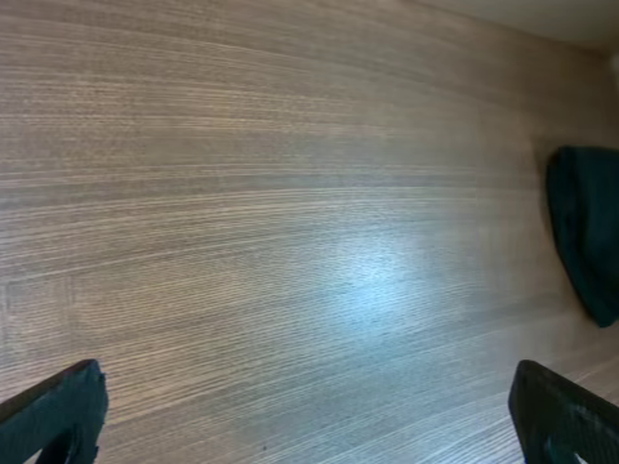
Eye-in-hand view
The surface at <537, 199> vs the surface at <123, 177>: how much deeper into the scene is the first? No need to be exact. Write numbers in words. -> twenty-six centimetres
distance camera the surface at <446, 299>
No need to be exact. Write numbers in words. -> forty-five centimetres
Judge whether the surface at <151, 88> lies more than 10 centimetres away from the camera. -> yep
